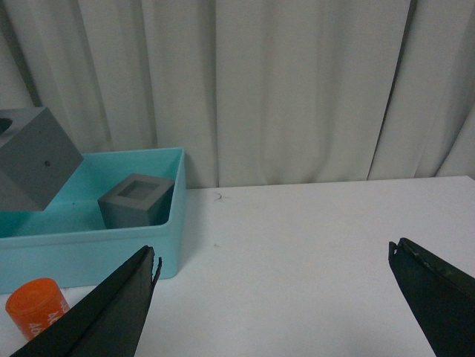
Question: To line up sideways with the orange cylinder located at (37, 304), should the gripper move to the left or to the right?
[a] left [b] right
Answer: [a]

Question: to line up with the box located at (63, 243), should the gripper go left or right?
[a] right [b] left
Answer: [b]

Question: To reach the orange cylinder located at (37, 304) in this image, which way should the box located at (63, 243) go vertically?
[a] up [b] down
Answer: [b]

